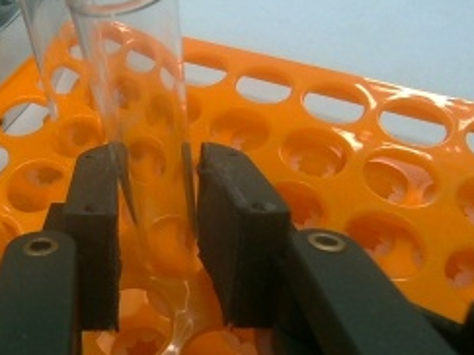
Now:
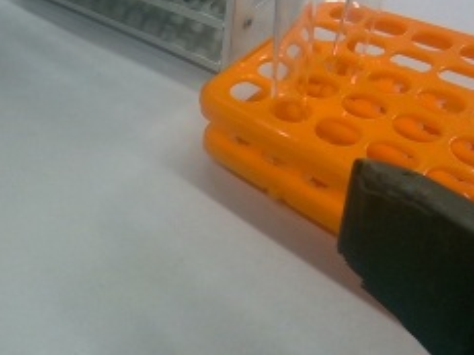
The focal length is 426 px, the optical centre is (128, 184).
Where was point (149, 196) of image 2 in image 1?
out of view
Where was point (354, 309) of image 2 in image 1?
out of view
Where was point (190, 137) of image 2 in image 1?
out of view
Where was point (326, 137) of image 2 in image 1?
hidden
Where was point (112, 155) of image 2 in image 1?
out of view
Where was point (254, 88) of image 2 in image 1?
out of view
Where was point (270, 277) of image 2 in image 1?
out of view
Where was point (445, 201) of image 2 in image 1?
on the gripper
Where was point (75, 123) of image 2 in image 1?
out of view
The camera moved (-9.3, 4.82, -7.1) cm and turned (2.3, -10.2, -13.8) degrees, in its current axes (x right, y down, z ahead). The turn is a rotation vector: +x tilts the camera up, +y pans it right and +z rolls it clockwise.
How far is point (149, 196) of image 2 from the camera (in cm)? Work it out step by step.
Same point in image 1: out of view, so can't triangulate
Estimated depth ≈ 22.6 cm
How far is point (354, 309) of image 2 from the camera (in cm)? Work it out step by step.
Same point in image 1: out of view, so can't triangulate
Estimated depth ≈ 17.6 cm
